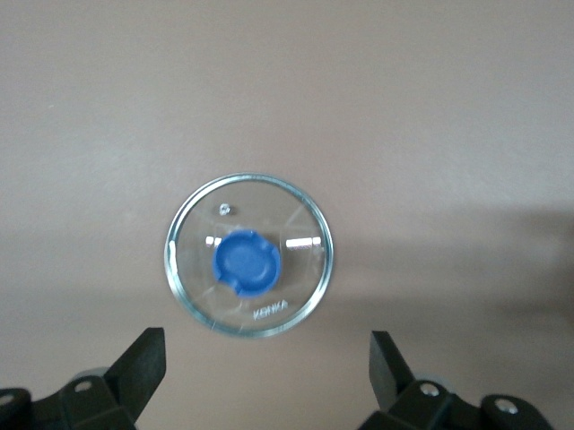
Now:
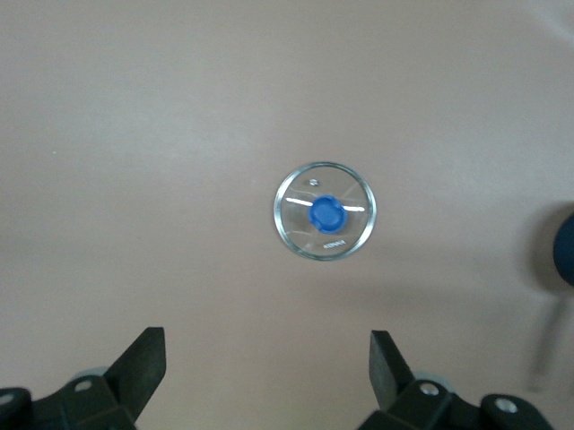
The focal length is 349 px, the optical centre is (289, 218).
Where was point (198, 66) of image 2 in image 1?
[13, 31]
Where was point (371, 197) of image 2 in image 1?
[324, 225]
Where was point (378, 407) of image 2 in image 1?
on the gripper
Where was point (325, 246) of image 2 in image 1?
[255, 315]
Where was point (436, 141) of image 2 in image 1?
[416, 126]
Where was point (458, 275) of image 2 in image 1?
[475, 334]
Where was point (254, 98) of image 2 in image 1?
[116, 80]
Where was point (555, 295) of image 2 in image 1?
out of view
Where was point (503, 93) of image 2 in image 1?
[509, 46]
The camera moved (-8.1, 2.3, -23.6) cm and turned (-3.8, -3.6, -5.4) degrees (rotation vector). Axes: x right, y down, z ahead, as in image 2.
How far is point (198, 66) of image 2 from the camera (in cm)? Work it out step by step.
In image 1: (13, 31)
Lens distortion: small
Corrected for the turn = (13, 31) rotated by (3.8, 3.6, 5.4) degrees = (56, -15)
Shift in x = 56 - 198 = -142 px
Pixels from centre = 56 - 289 = -233 px
Depth = (focal length * move right - pixels from centre * move ahead) / shift = (349 * (-8.1) - (-233) * (-23.6)) / (-142) = (-2826.9 - 5498.8) / (-142) = -8325.7 / (-142) = 58.6 cm
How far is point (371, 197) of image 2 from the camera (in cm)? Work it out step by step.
In image 1: (324, 225)
Lens distortion: small
Corrected for the turn = (324, 225) rotated by (3.8, 3.6, 5.4) degrees = (347, 206)
Shift in x = 347 - 371 = -24 px
Pixels from centre = 347 - 289 = 58 px
Depth = (focal length * move right - pixels from centre * move ahead) / shift = (349 * (-8.1) - 58 * (-23.6)) / (-24) = (-2826.9 - (-1368.8)) / (-24) = -1458.1 / (-24) = 60.8 cm
